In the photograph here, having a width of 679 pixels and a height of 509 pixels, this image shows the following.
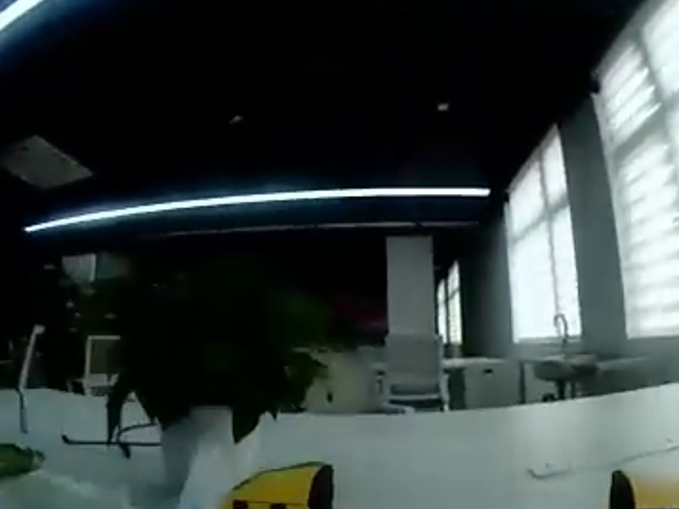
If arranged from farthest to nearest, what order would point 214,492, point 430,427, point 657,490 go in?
point 430,427 → point 214,492 → point 657,490

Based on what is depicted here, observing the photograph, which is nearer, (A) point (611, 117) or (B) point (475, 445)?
(B) point (475, 445)

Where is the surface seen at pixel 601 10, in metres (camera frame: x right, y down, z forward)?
(1.590, -1.757, 1.953)

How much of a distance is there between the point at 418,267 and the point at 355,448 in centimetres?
445.7

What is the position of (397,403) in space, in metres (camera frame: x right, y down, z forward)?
(0.421, 1.155, 2.980)

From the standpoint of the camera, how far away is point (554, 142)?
316.2cm

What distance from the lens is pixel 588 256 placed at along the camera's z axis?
2472mm

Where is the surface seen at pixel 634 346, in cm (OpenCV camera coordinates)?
(166.1, 50.9, 181.2)

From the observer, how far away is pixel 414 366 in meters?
3.084

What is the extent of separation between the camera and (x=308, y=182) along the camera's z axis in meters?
4.310

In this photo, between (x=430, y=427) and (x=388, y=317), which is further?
(x=388, y=317)

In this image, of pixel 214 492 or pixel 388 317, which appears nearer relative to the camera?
pixel 214 492

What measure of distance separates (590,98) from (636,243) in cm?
122.1

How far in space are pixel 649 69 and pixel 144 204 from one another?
185.54 inches

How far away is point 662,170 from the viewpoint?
1.593 meters

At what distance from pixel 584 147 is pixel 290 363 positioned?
2.886 meters

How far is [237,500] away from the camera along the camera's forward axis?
0.090 m

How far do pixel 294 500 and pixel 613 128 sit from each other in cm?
279.8

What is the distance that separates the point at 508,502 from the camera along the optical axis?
40.5 cm

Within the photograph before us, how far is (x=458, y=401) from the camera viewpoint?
2.948m

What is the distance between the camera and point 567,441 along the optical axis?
1.997 ft

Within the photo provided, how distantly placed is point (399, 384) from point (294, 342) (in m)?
2.783

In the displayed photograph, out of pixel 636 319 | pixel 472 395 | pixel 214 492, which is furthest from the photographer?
pixel 472 395
